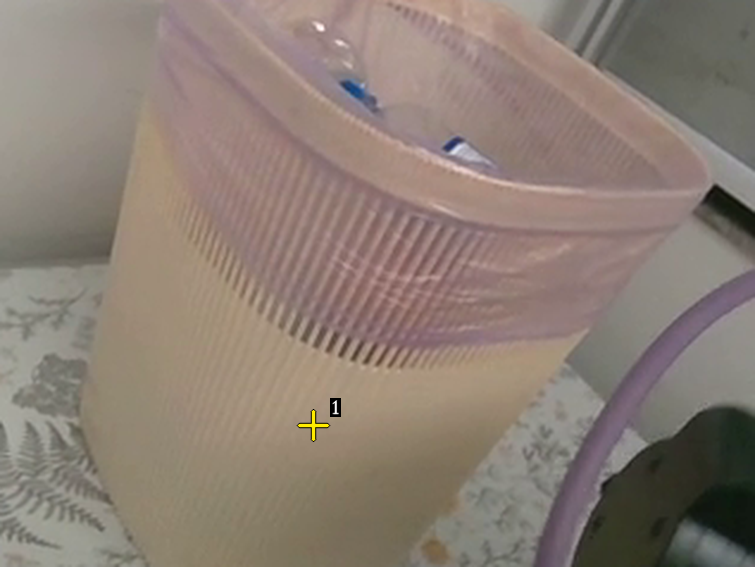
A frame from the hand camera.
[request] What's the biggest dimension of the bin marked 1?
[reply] 36.9 centimeters
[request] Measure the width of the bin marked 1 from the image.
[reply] 24.1 centimeters
